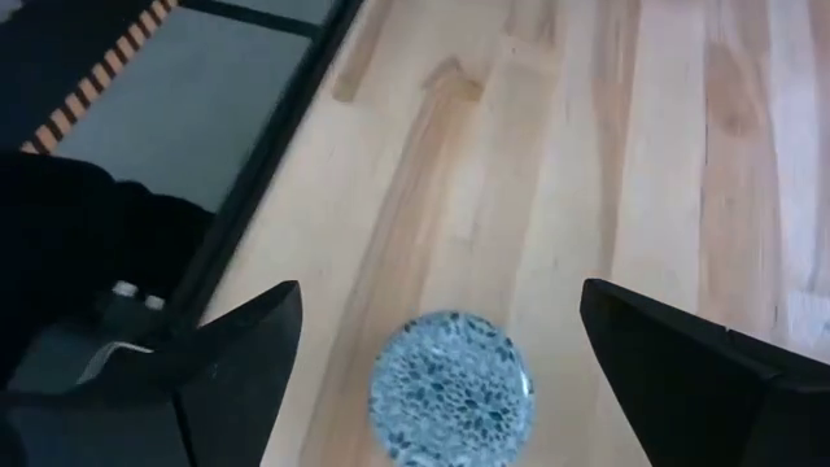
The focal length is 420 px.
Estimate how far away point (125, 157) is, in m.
1.22
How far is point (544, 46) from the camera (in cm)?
27.7
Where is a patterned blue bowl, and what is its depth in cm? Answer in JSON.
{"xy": [450, 400], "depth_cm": 15.2}
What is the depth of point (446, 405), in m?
0.15
